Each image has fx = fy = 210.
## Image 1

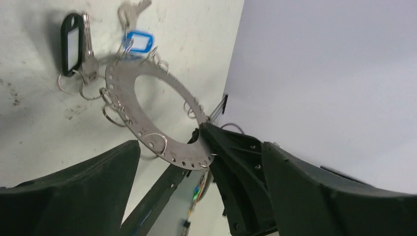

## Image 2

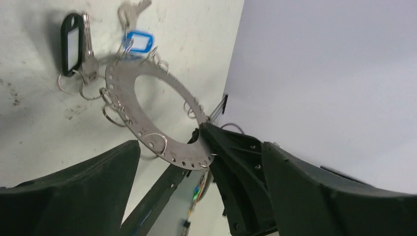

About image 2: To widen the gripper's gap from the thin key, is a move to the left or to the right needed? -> right
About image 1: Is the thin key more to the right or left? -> left
